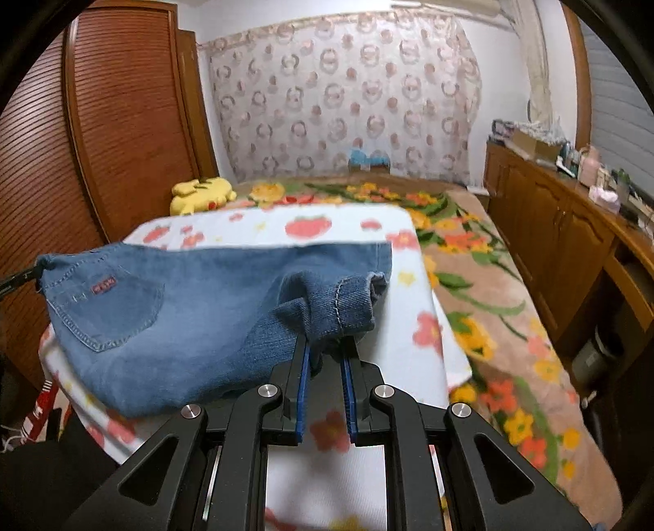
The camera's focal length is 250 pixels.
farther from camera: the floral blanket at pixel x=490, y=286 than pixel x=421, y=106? no
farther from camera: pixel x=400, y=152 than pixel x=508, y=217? yes
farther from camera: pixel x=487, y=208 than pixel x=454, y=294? yes
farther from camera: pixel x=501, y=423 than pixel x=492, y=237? no
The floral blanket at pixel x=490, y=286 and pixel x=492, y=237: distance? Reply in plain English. About 12.9 in, straight-line.
